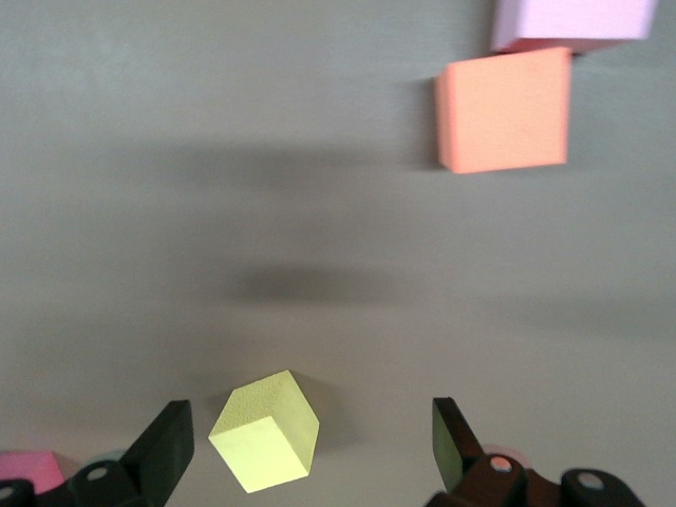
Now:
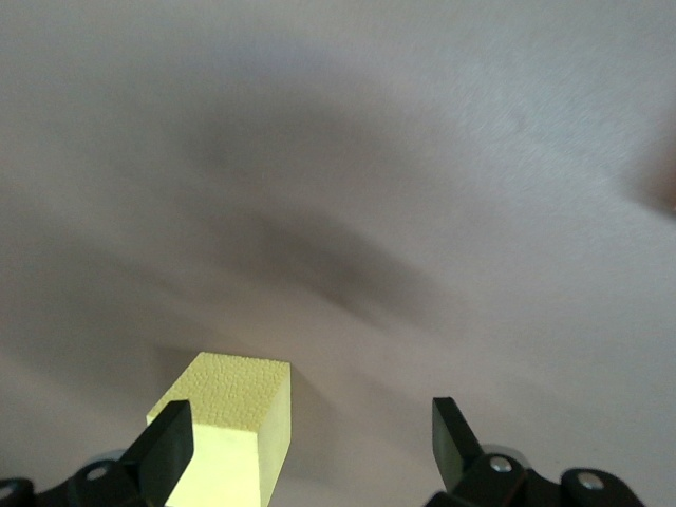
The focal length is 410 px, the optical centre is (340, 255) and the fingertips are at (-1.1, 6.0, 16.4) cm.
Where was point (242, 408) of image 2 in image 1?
[261, 407]
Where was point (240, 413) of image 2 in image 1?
[260, 410]
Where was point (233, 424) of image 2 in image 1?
[257, 418]
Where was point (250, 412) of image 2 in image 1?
[266, 407]
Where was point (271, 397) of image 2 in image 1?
[278, 393]
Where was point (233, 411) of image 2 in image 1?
[256, 411]
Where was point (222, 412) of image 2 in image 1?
[250, 415]
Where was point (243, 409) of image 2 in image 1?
[262, 407]
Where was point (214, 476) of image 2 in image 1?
[264, 456]
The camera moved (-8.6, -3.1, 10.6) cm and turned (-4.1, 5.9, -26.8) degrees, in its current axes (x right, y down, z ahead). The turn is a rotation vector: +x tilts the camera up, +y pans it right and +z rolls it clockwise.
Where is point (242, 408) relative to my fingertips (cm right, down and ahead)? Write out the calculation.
In image 1: (261, 407)
Lens distortion: small
With the camera's turn undone = (261, 407) rotated by (4.1, -5.9, 26.8) degrees = (165, 318)
Parallax in y = 318 - 408 = -90 px
Pixels from centre = 318 - 255 = 63 px
Depth = (focal length * move down - pixels from centre * move ahead) / parallax = (410 * (-3.1) - 63 * 10.6) / (-90) = (-1271 - 667.8) / (-90) = -1938.8 / (-90) = 21.5 cm
Right of the camera = (x - centre x) * depth / focal length = (242 - 340) * 21.5 / 410 = -5.1 cm
Down from the camera = (y - centre y) * depth / focal length = (408 - 255) * 21.5 / 410 = 8.0 cm
From the fingertips = (right, down, depth) - fingertips = (-5.1, 8.0, 21.5) - (-1.1, 6.0, 16.4) = (-4.0, 2.0, 5.1) cm
Would the fingertips close on that exact spot? no
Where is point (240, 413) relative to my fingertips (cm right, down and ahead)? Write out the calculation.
In image 1: (260, 410)
Lens distortion: small
With the camera's turn undone = (260, 410) rotated by (4.1, -5.9, 26.8) degrees = (163, 320)
Parallax in y = 320 - 413 = -93 px
Pixels from centre = 320 - 255 = 65 px
Depth = (focal length * move down - pixels from centre * move ahead) / parallax = (410 * (-3.1) - 65 * 10.6) / (-93) = (-1271 - 689) / (-93) = -1960 / (-93) = 21.1 cm
Right of the camera = (x - centre x) * depth / focal length = (240 - 340) * 21.1 / 410 = -5.1 cm
Down from the camera = (y - centre y) * depth / focal length = (413 - 255) * 21.1 / 410 = 8.1 cm
From the fingertips = (right, down, depth) - fingertips = (-5.1, 8.1, 21.1) - (-1.1, 6.0, 16.4) = (-4.0, 2.1, 4.7) cm
Would the fingertips close on that exact spot? no
